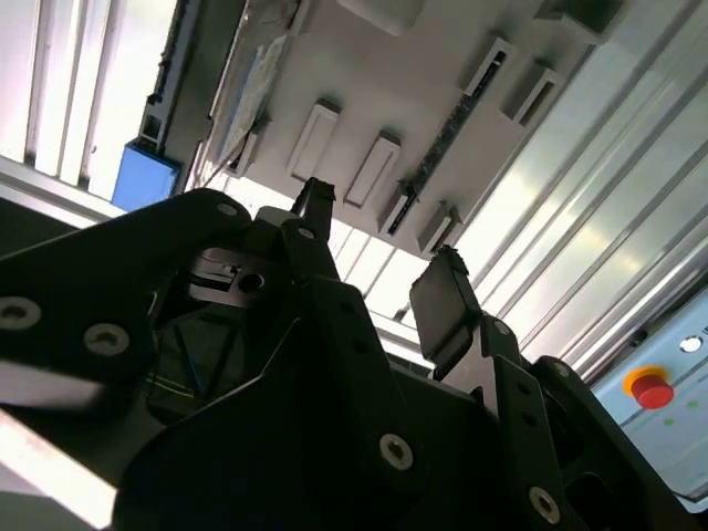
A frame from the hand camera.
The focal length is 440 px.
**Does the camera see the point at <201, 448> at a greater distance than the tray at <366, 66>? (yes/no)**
no

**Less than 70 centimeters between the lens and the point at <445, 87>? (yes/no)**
yes

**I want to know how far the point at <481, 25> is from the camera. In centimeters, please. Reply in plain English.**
The z-distance from the camera to the point at <481, 25> is 26.7 centimeters.

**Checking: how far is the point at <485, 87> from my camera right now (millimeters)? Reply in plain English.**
The point at <485, 87> has a depth from the camera of 260 millimeters.

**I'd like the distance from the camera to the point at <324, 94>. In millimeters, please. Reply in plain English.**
Looking through the camera, the point at <324, 94> is about 288 millimeters away.

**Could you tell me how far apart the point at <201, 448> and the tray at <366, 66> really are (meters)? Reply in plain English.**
The real-world distance between the point at <201, 448> and the tray at <366, 66> is approximately 0.268 meters.

